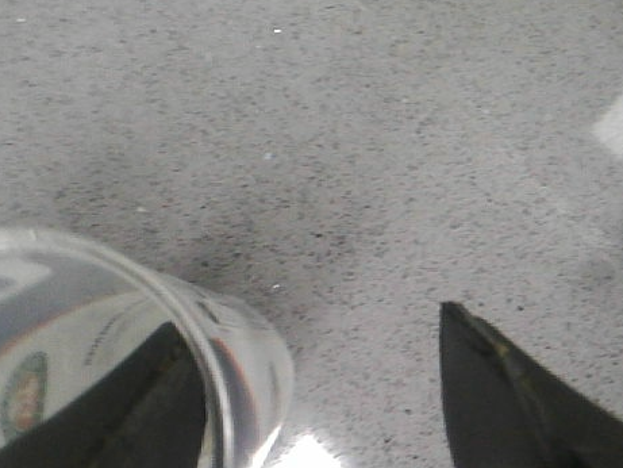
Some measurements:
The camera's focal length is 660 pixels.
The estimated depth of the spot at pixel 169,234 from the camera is 0.33 m.
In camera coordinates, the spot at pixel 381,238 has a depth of 0.36 m.
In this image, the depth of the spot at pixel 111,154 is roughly 0.34 m.
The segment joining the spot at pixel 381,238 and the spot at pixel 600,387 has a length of 0.14 m.
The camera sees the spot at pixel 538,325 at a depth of 0.36 m.
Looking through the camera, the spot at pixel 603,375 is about 0.36 m away.
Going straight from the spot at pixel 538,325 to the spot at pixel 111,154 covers 0.24 m.
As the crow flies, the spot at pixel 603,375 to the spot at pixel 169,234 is 0.24 m.
